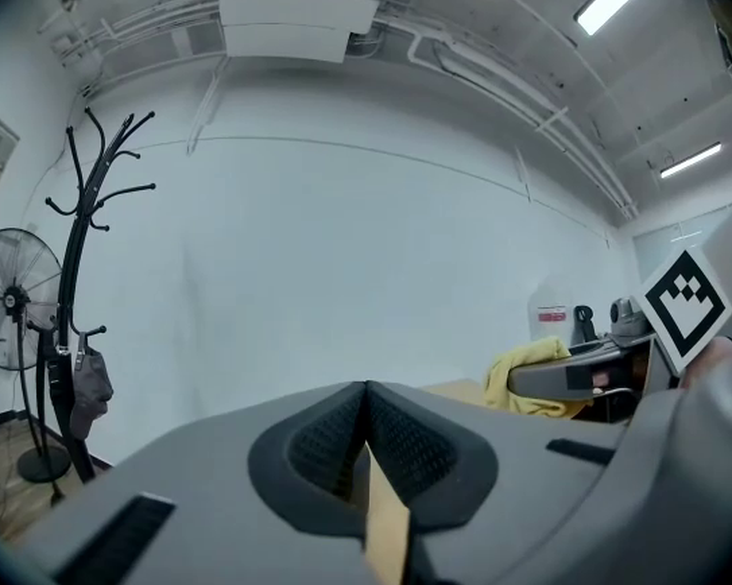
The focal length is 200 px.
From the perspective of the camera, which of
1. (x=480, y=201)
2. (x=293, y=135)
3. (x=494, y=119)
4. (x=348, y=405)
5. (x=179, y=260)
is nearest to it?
(x=348, y=405)

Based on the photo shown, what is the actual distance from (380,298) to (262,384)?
0.745 metres

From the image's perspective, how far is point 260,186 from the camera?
0.998 metres

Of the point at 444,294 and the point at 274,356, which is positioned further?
the point at 444,294

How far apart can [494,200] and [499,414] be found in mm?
1898

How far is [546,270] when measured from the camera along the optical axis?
154.2 centimetres

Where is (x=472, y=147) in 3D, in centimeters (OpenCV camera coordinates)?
(98.0, -131.3, 149.0)

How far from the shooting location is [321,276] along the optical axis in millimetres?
1027

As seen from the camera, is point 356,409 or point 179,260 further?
point 179,260

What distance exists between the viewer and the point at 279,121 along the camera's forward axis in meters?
1.073

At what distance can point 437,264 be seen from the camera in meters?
1.212

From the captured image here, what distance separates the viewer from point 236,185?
3.162 ft

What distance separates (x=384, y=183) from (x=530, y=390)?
1.306 metres

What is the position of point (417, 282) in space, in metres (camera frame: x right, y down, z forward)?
(0.296, -0.057, 1.161)

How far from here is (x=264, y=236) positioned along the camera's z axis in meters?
0.977

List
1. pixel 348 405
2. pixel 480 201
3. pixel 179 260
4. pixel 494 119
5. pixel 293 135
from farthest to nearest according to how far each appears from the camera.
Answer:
pixel 494 119, pixel 480 201, pixel 293 135, pixel 179 260, pixel 348 405

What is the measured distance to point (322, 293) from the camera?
1.019m

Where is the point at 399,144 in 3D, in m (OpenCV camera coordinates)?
(0.248, -1.074, 1.272)

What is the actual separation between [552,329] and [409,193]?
4.688 ft

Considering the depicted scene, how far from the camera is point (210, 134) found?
945 millimetres

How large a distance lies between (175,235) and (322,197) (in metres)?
0.858

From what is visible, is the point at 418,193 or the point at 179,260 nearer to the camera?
the point at 179,260

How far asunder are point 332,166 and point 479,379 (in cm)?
165.6
